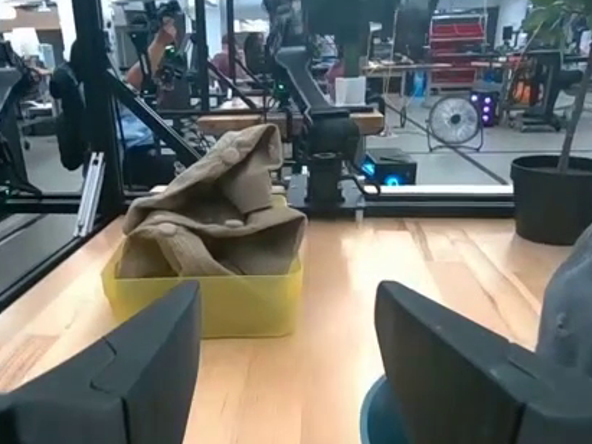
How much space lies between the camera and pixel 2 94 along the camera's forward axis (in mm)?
770

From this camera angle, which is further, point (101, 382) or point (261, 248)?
point (261, 248)

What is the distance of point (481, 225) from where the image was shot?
745 millimetres

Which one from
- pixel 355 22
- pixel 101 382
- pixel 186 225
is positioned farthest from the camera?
pixel 355 22

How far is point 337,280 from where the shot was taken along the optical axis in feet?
1.817

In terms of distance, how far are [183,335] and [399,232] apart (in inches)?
25.70

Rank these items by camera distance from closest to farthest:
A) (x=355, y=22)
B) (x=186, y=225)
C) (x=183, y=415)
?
(x=183, y=415) → (x=186, y=225) → (x=355, y=22)

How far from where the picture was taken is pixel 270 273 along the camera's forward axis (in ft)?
1.451

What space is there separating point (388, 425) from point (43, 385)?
15.2 centimetres

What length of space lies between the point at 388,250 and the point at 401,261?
1.56 inches

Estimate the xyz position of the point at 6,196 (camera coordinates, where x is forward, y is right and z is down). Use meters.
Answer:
(0.836, -0.554, -0.049)

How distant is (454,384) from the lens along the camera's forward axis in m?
0.076

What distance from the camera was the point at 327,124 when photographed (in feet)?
2.384

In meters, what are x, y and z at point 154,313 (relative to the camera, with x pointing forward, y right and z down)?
(0.083, -0.026, 0.017)

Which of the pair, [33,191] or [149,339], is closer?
[149,339]

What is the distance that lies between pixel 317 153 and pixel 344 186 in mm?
122

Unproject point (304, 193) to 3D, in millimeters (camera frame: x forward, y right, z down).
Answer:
(799, 12, -47)

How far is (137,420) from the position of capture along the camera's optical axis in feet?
0.201

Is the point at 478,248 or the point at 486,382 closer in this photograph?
the point at 486,382

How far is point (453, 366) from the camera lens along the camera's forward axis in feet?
0.251

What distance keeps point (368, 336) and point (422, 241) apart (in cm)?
27.5

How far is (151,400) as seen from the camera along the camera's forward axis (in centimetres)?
6.7
